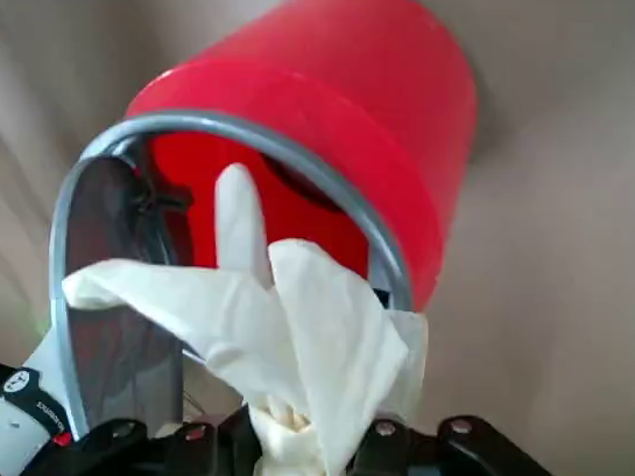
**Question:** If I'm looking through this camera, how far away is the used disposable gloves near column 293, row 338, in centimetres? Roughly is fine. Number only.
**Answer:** 12

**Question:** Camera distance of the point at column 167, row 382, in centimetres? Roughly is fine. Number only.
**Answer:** 21

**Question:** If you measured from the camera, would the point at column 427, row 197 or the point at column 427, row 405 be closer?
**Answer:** point at column 427, row 197

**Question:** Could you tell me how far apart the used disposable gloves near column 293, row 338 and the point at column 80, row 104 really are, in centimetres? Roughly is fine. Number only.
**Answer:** 45

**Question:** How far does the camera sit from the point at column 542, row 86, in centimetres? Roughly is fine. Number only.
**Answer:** 30

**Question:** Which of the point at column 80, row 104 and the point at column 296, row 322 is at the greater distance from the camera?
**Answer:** point at column 80, row 104

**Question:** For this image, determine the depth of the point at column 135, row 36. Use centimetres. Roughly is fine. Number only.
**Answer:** 39

